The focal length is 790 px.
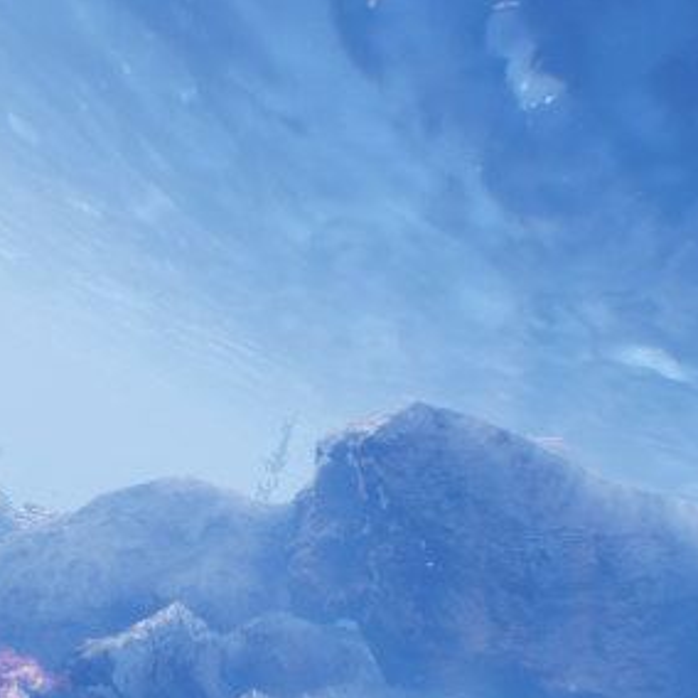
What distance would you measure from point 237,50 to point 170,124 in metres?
4.00

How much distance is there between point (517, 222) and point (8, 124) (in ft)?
47.5

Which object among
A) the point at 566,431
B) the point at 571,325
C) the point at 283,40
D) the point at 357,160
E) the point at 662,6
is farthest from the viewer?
the point at 566,431

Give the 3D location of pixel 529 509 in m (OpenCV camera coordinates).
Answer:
(2.32, 2.21, 10.77)

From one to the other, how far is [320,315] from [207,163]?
750 centimetres

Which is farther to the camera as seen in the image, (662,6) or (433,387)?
(433,387)

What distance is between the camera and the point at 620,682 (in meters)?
10.6

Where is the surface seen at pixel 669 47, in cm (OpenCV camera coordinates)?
(341, -316, 1040)

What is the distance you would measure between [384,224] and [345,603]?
8.39m

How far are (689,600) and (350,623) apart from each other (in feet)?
16.2

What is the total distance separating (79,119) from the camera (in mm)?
19413

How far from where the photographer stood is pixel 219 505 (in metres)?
14.0

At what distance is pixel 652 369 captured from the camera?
1813 centimetres

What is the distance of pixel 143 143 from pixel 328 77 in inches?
277

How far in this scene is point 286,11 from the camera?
496 inches

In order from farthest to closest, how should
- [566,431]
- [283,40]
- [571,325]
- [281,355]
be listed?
1. [281,355]
2. [566,431]
3. [571,325]
4. [283,40]

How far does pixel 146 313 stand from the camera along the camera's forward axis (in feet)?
119

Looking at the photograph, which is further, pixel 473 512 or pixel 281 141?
pixel 281 141

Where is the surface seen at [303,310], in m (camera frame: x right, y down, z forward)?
(-1.57, -1.00, 25.23)

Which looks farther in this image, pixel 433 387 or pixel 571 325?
pixel 433 387

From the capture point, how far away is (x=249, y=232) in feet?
69.6

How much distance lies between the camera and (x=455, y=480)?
1103 centimetres

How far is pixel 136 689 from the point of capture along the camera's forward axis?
32.3ft
